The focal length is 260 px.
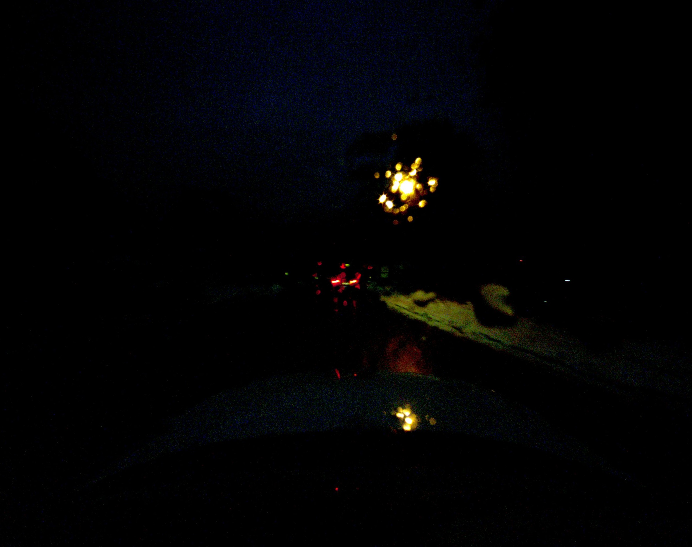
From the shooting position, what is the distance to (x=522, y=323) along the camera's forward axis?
6648 millimetres

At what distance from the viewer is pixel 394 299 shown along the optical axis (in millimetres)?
14555

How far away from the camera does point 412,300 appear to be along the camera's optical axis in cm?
1288

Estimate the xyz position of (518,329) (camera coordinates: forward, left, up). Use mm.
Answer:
(6200, -4014, -1361)

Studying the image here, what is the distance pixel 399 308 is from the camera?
11.0 meters

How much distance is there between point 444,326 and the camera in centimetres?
726

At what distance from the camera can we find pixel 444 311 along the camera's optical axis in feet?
30.0

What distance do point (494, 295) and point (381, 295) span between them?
8.41m

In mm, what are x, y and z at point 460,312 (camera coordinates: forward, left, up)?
(8848, -3761, -1359)

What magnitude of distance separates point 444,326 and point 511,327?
161 centimetres

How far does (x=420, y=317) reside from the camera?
8758 millimetres

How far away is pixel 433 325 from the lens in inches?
299

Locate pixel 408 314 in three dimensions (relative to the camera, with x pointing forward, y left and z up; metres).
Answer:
(9.41, -2.08, -1.53)

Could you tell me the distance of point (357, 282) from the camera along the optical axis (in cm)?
1823
